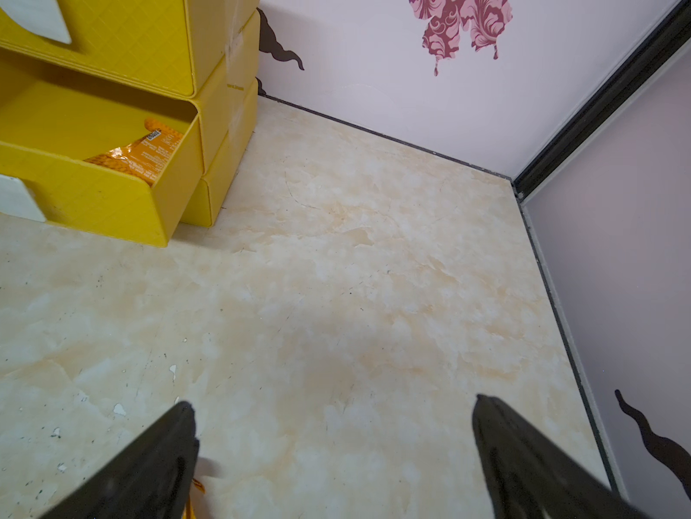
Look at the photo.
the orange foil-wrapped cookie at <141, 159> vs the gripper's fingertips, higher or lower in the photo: higher
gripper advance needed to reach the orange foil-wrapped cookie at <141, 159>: 19.4 cm
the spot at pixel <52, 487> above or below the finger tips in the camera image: below
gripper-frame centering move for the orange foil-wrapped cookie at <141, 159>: left by 17.2 cm, up by 4.0 cm
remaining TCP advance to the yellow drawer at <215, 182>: 24.8 cm
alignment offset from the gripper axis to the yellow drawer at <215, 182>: left by 13.4 cm, up by 0.8 cm
